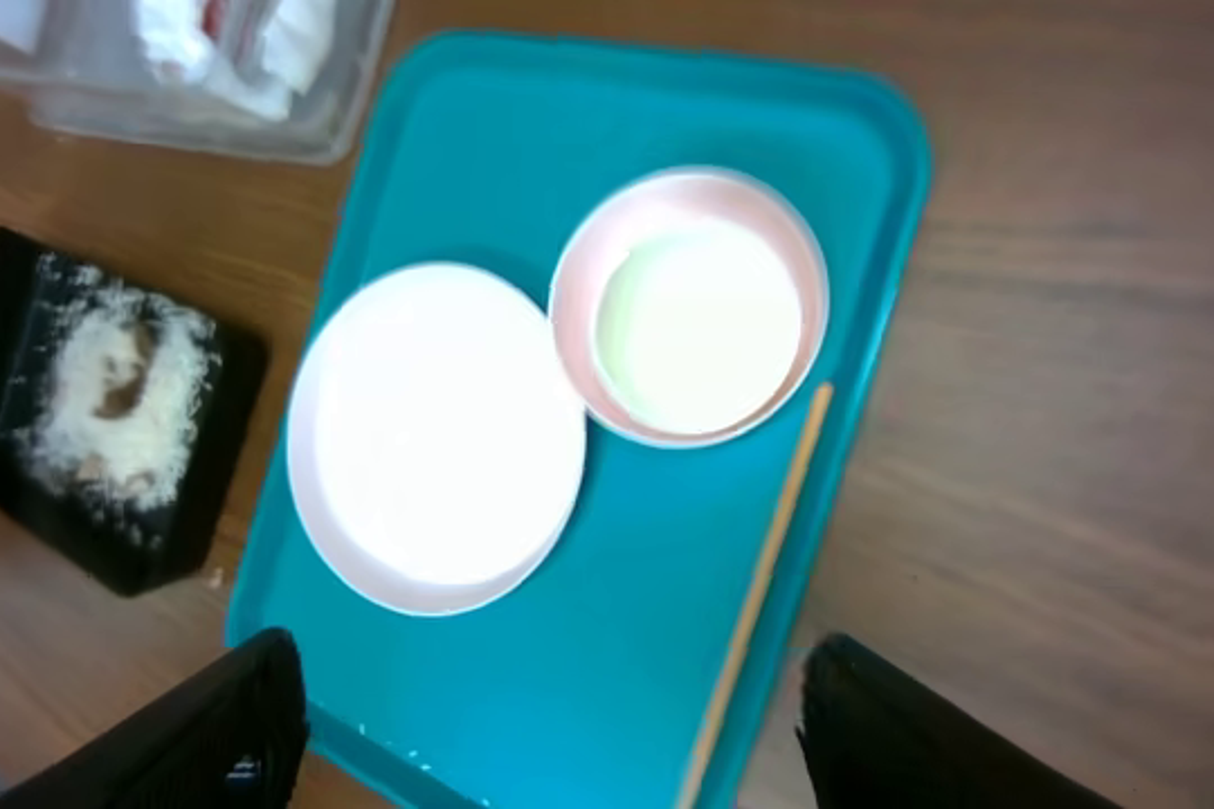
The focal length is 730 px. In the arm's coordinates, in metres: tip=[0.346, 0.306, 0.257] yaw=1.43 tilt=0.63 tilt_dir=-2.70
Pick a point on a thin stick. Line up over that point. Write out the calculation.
Thin stick: pixel (760, 565)
Spot straight below the gripper: (767, 521)
Offset right in the image ≈ -0.003 m
Offset up in the image ≈ -0.021 m
Image right, in the arm's axes = (cos(yaw), sin(yaw)) = (cos(1.43), sin(1.43)) = (0.140, 0.990)
Image up, in the arm's axes = (-sin(yaw), cos(yaw)) = (-0.990, 0.140)
Move = offset right × image right + offset up × image up = -0.003 × (0.140, 0.990) + (-0.021) × (-0.990, 0.140) = (0.020, -0.006) m
New position = tip + move = (0.346, 0.306) + (0.020, -0.006) = (0.366, 0.300) m
Distance to move = √(0.020² + (-0.006)²) = 0.021 m
Lined up to begin with (within 0.02 m)? 0.021 ≥ 0.02, so no
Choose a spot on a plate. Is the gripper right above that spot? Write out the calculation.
Plate: pixel (435, 437)
Spot straight below the gripper: (767, 521)
Offset right in the image ≈ -0.181 m
Offset up in the image ≈ 0.041 m
Image right, in the arm's axes = (cos(yaw), sin(yaw)) = (cos(1.43), sin(1.43)) = (0.140, 0.990)
Image up, in the arm's axes = (-sin(yaw), cos(yaw)) = (-0.990, 0.140)
Move = offset right × image right + offset up × image up = -0.181 × (0.140, 0.990) + 0.041 × (-0.990, 0.140) = (-0.066, -0.173) m
New position = tip + move = (0.346, 0.306) + (-0.066, -0.173) = (0.280, 0.133) m
Distance to move = √((-0.066)² + (-0.173)²) = 0.185 m
Lined up (within 0.02 m)? 0.185 ≥ 0.02, so no
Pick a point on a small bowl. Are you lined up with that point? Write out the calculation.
Small bowl: pixel (691, 315)
Spot straight below the gripper: (767, 521)
Offset right in the image ≈ -0.032 m
Offset up in the image ≈ 0.097 m
Image right, in the arm's axes = (cos(yaw), sin(yaw)) = (cos(1.43), sin(1.43)) = (0.140, 0.990)
Image up, in the arm's axes = (-sin(yaw), cos(yaw)) = (-0.990, 0.140)
Move = offset right × image right + offset up × image up = -0.032 × (0.140, 0.990) + 0.097 × (-0.990, 0.140) = (-0.101, -0.018) m
New position = tip + move = (0.346, 0.306) + (-0.101, -0.018) = (0.245, 0.288) m
Distance to move = √((-0.101)² + (-0.018)²) = 0.103 m
Lined up (within 0.02 m)? 0.103 ≥ 0.02, so no
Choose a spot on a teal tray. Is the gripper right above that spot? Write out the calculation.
Teal tray: pixel (828, 135)
Spot straight below the gripper: (767, 521)
Offset right in the image ≈ 0.033 m
Offset up in the image ≈ 0.180 m
Image right, in the arm's axes = (cos(yaw), sin(yaw)) = (cos(1.43), sin(1.43)) = (0.140, 0.990)
Image up, in the arm's axes = (-sin(yaw), cos(yaw)) = (-0.990, 0.140)
Move = offset right × image right + offset up × image up = 0.033 × (0.140, 0.990) + 0.180 × (-0.990, 0.140) = (-0.174, 0.058) m
New position = tip + move = (0.346, 0.306) + (-0.174, 0.058) = (0.172, 0.364) m
Distance to move = √((-0.174)² + 0.058²) = 0.183 m
Lined up (within 0.02 m)? 0.183 ≥ 0.02, so no
